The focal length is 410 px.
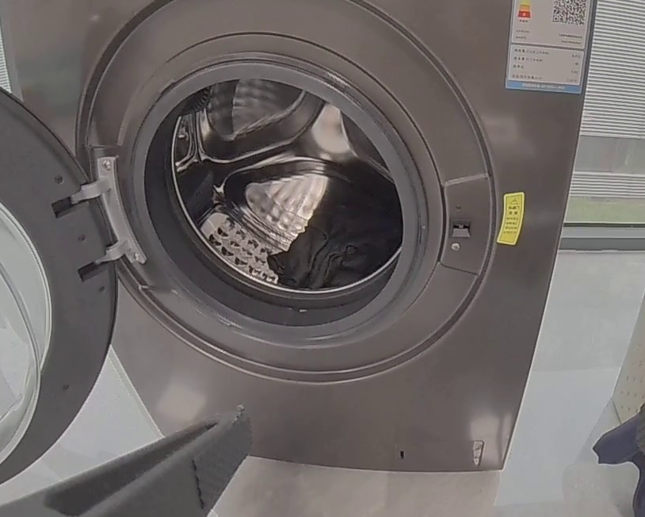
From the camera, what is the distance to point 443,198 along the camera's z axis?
0.368m

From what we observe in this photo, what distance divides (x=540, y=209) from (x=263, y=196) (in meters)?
0.528

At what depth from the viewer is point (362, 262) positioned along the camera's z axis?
60.0 centimetres

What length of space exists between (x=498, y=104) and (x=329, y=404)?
438 mm

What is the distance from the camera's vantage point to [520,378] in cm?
46.6

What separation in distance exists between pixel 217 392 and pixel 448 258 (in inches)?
15.73

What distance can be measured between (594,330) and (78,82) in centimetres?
104.5

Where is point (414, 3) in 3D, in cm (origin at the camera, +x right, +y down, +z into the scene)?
(6.2, -19.5, 27.4)

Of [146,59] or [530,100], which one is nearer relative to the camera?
[530,100]

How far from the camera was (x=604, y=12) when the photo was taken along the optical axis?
0.794 meters

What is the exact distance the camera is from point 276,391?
1.869ft

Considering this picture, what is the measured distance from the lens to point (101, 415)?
31.82 inches

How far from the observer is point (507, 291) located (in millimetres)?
397

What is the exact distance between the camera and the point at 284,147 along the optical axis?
2.262 ft

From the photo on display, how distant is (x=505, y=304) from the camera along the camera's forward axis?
40.6cm

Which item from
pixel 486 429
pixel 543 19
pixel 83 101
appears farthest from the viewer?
pixel 486 429

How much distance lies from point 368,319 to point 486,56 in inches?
11.89

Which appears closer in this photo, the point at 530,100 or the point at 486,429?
the point at 530,100

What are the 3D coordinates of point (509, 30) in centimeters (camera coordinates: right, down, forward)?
(13.7, -17.6, 26.4)

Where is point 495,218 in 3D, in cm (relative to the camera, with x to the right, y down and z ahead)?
(15.8, -3.6, 35.6)

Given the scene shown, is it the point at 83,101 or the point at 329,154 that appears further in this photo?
the point at 329,154

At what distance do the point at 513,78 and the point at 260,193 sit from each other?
1.798 ft

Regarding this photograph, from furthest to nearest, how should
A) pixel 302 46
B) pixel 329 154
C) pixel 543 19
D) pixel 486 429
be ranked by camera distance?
pixel 329 154 > pixel 486 429 > pixel 302 46 > pixel 543 19
